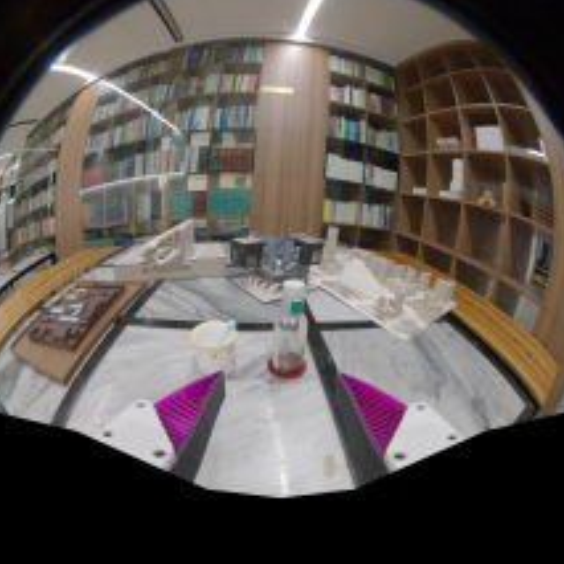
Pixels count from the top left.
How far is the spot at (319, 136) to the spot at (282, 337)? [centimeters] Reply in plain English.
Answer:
The distance separating the spot at (319, 136) and the spot at (282, 337) is roughly 238.1cm.
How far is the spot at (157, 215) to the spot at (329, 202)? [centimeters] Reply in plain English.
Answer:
The distance separating the spot at (157, 215) and the spot at (329, 202) is roughly 188.1cm.
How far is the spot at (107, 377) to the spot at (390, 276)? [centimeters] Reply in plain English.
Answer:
The distance separating the spot at (107, 377) and the spot at (390, 276) is roughly 124.8cm.
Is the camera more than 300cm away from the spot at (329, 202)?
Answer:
No.
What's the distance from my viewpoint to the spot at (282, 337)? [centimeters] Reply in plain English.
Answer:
The depth of the spot at (282, 337) is 44.8cm.
